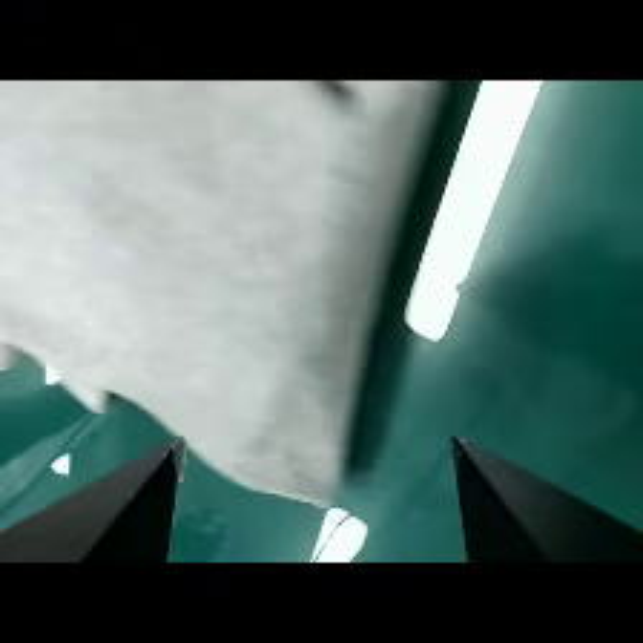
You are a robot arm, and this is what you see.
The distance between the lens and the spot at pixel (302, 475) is 244 millimeters.
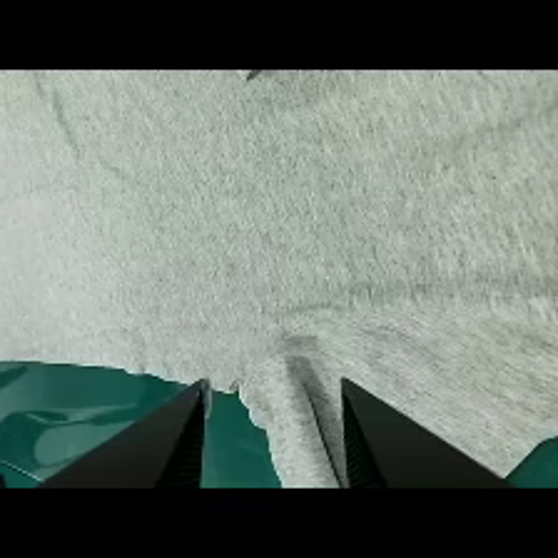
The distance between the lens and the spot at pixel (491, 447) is 270 millimeters.
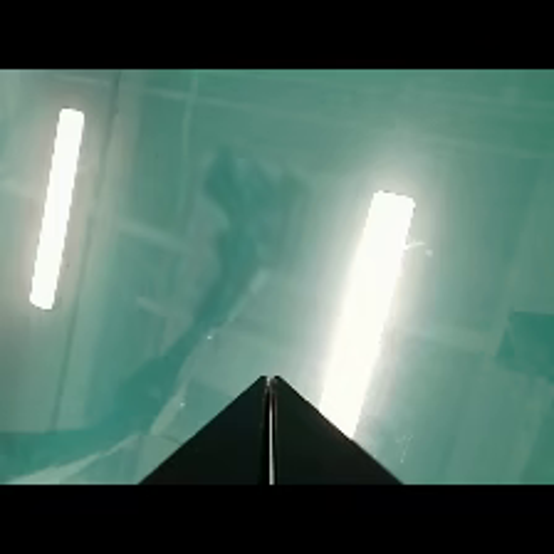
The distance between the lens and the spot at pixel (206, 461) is 112 millimeters.
